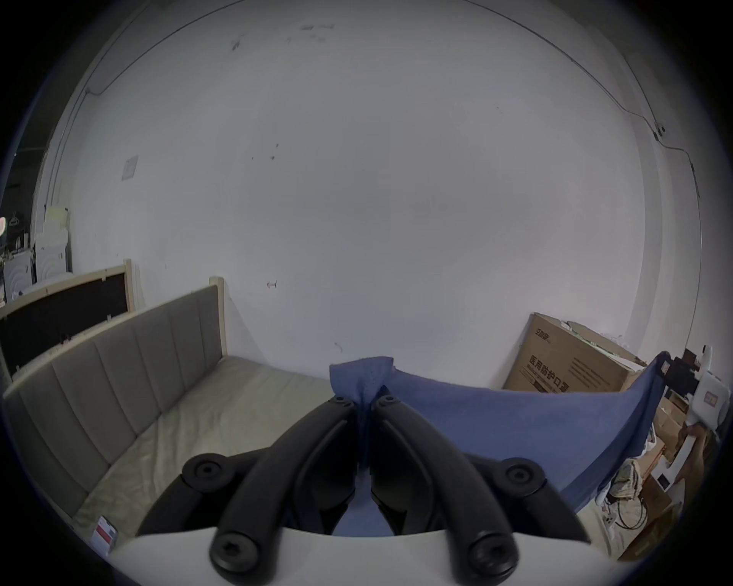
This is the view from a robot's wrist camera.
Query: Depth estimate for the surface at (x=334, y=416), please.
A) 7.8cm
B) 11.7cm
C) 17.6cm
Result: A
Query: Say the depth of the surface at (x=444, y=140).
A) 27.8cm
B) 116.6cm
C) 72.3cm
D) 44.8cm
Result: C
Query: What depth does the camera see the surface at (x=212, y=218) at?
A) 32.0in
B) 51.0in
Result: A
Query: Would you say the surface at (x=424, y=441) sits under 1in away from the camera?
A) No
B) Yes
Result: A
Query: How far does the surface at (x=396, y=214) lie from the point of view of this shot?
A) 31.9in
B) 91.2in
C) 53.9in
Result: A
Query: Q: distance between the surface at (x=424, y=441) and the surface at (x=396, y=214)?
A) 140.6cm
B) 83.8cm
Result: B
